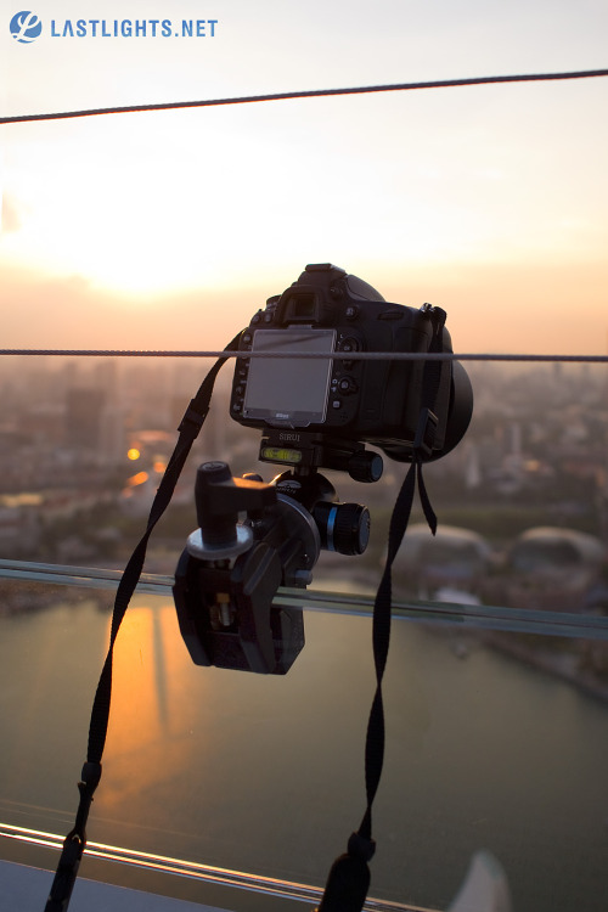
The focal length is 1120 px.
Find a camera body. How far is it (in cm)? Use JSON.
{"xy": [344, 378], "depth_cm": 68.0}
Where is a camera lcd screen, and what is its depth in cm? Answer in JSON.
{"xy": [290, 377], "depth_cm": 69.1}
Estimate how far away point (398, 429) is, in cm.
69.3
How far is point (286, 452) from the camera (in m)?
0.716
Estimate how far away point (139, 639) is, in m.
0.723
